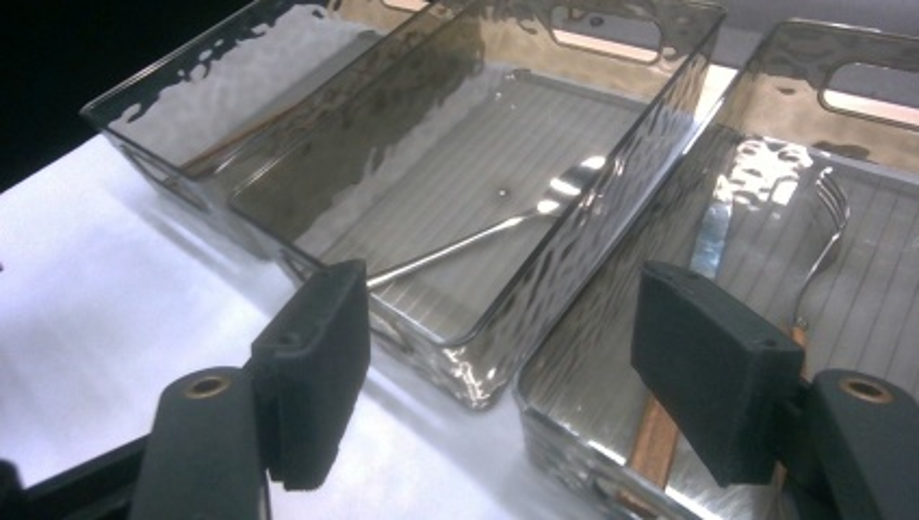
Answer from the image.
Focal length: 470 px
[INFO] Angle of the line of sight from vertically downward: 38°
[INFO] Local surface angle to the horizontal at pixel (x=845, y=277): 0°
